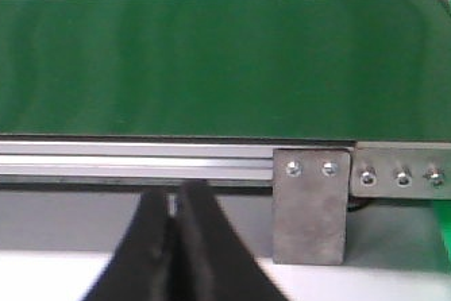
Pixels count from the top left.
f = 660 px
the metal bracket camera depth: 12 inches.
